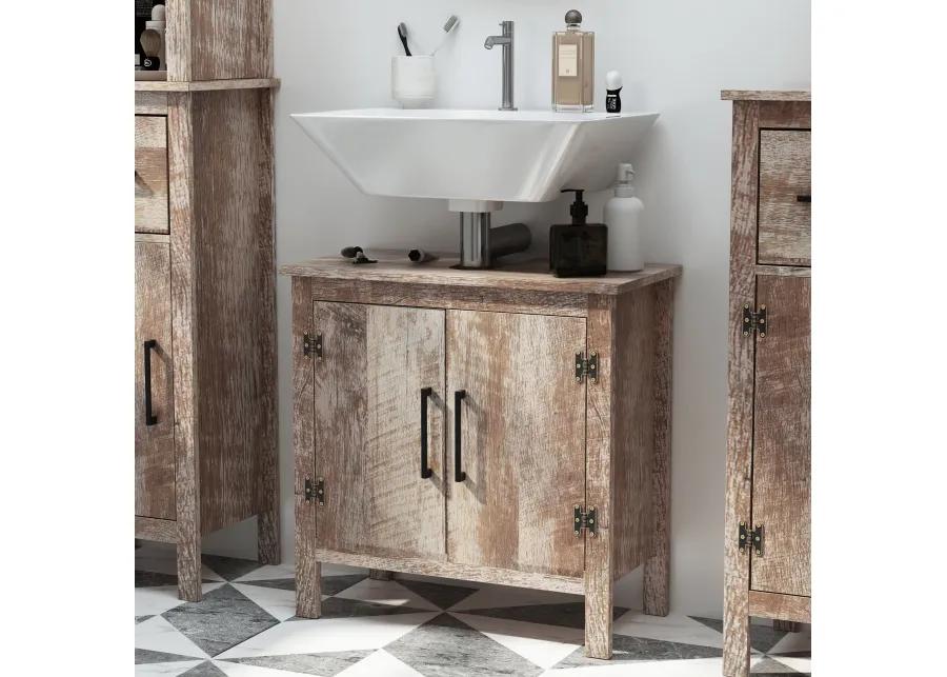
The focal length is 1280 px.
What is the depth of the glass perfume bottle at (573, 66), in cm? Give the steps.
Edges: (573, 9), (573, 110)
Actual size across the view ≈ 22.1 cm
Apparent size = 110 - 9 = 101 px
Depth = focal length × actual size / apparent size = 1280 × 22.1 / 101 = 280.1 cm
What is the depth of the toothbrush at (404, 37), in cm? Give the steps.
Edges: (401, 22), (406, 56)
Actual size across the view ≈ 8.4 cm
Apparent size = √((406 - 401)² + (56 - 22)²) = 34 px
Depth = focal length × actual size / apparent size = 1280 × 8.4 / 34 = 316.2 cm
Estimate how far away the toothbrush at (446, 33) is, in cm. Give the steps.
Edges: (458, 15), (428, 54)
Actual size across the view ≈ 11.7 cm
Apparent size = √((458 - 428)² + (54 - 15)²) = 49 px
Depth = focal length × actual size / apparent size = 1280 × 11.7 / 49 = 305.6 cm
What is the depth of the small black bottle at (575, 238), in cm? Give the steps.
Edges: (578, 189), (578, 277)
Actual size across the view ≈ 18.3 cm
Apparent size = 277 - 189 = 88 px
Depth = focal length × actual size / apparent size = 1280 × 18.3 / 88 = 266.2 cm
